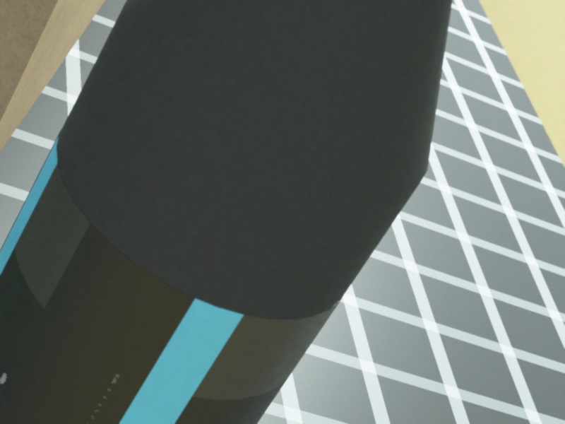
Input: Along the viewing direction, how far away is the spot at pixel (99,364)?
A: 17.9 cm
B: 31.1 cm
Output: B: 31.1 cm
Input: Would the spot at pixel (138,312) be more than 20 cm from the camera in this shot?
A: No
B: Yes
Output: B: Yes
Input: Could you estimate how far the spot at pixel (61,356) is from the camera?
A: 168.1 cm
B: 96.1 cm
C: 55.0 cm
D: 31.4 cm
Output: D: 31.4 cm
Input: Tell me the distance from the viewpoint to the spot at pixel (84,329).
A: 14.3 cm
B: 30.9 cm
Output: B: 30.9 cm
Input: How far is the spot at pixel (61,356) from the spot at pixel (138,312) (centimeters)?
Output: 2.4 cm
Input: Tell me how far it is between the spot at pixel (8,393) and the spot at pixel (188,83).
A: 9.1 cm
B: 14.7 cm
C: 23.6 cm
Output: A: 9.1 cm
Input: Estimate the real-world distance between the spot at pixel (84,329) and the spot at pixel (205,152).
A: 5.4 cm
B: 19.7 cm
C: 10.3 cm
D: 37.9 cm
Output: A: 5.4 cm
